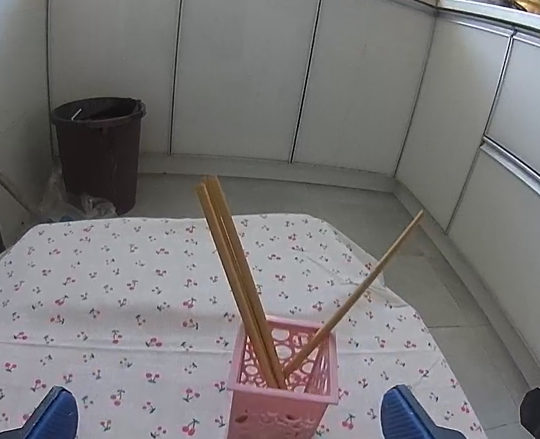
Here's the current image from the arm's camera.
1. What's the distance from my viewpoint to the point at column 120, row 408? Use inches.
12 in
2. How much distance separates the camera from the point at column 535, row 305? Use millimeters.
734 mm
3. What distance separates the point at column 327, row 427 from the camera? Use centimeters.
33 cm
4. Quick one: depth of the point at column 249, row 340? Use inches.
11 in
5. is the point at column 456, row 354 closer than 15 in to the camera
No
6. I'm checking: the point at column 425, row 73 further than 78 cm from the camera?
Yes
